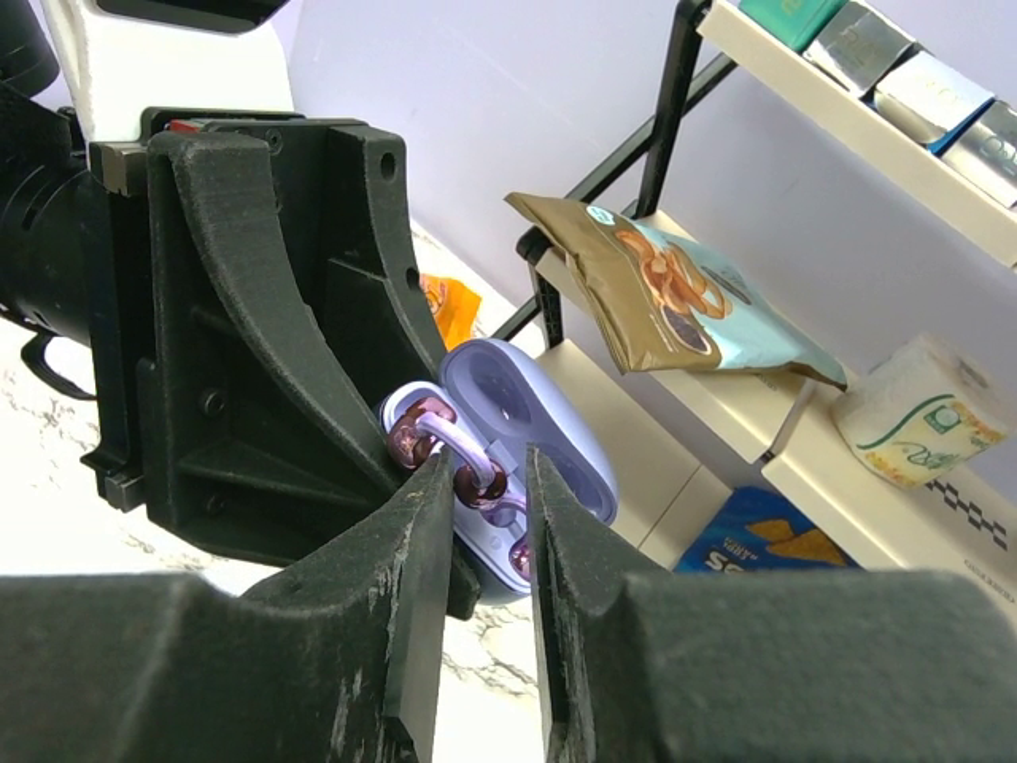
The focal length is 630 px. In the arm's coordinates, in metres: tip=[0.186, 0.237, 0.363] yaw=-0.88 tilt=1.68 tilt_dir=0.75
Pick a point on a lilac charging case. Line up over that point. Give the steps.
Lilac charging case: at (502, 396)
Spot straight below the gripper: (478, 479)
Error right in the image ≈ 0.002 m
Error up in the image ≈ 0.022 m
Image right, in the arm's axes = (cos(yaw), sin(yaw)) = (cos(-0.88), sin(-0.88)) = (0.637, -0.771)
Image up, in the arm's axes = (-sin(yaw), cos(yaw)) = (0.771, 0.637)
Move = error right · image right + error up · image up = 0.002 · (0.637, -0.771) + 0.022 · (0.771, 0.637) = (0.018, 0.012) m
Target = tip + move = (0.186, 0.237) + (0.018, 0.012) = (0.204, 0.249) m
Distance to move = √(0.018² + 0.012²) = 0.022 m
Lined up before moving (within 0.02 m)? 0.022 ≥ 0.02, so no
